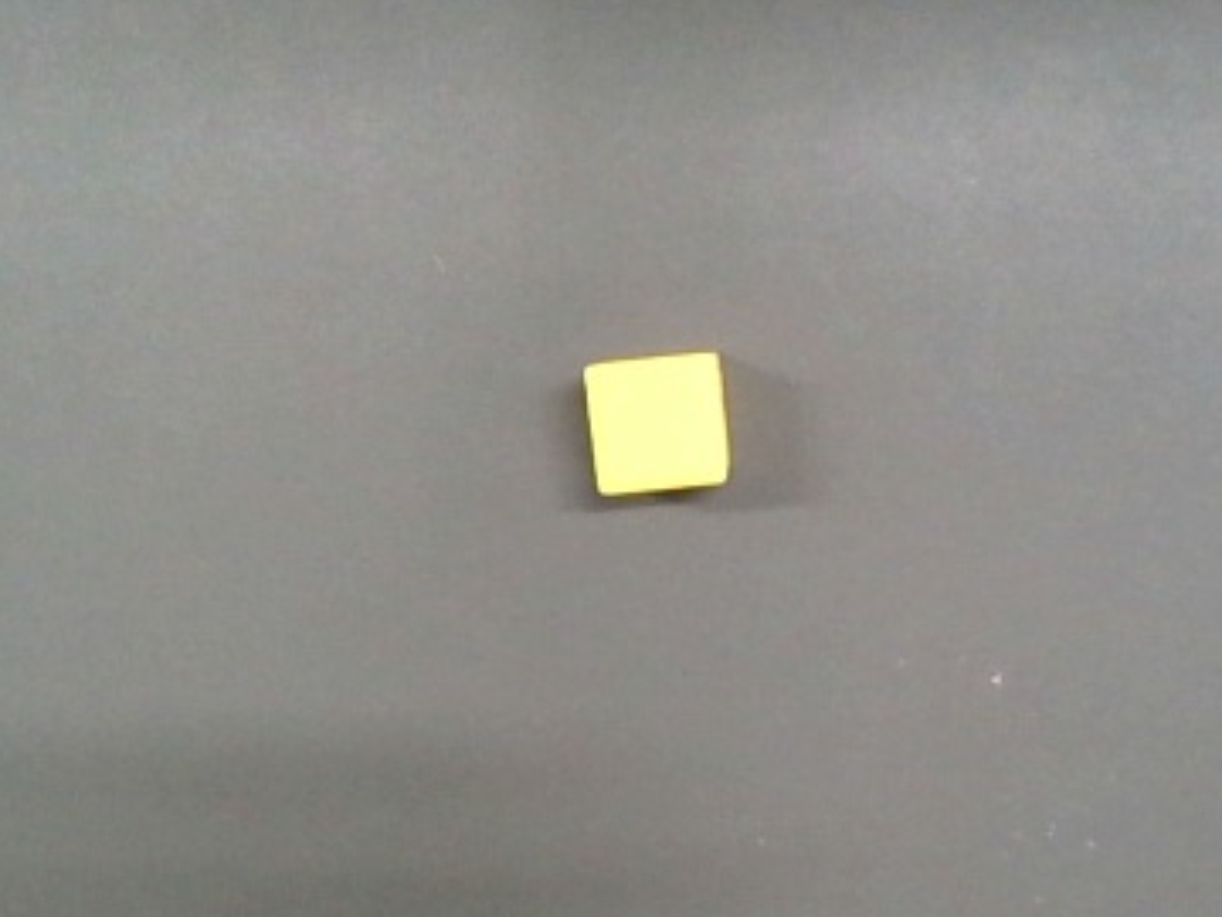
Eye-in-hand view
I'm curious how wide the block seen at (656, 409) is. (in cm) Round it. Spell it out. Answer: Five centimetres
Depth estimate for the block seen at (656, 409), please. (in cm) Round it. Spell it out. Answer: Fifty centimetres
